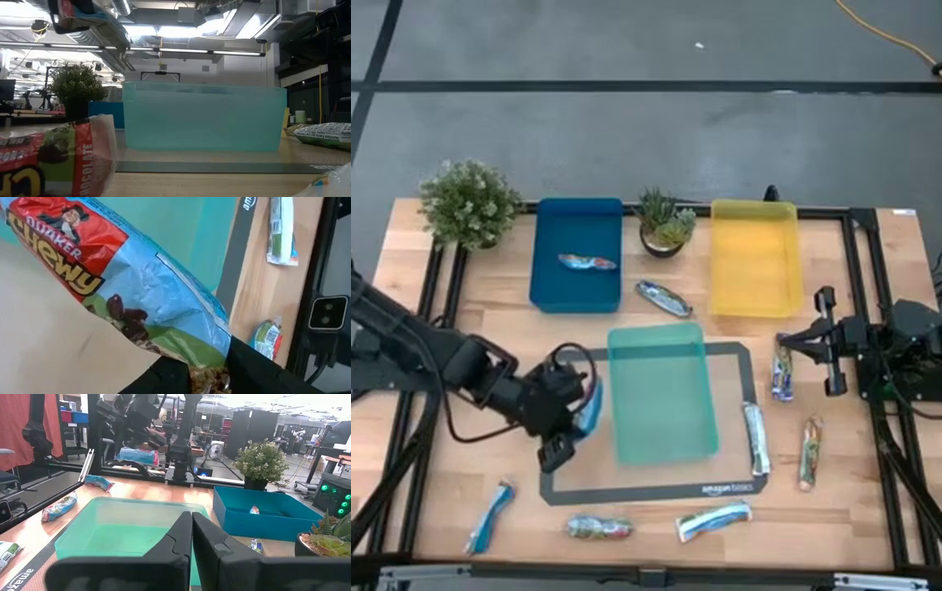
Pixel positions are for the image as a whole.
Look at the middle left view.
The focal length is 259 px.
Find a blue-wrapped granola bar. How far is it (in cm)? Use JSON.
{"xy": [115, 275], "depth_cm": 8.5}
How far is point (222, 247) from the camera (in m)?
0.25
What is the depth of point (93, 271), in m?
0.09
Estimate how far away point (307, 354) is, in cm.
32.9
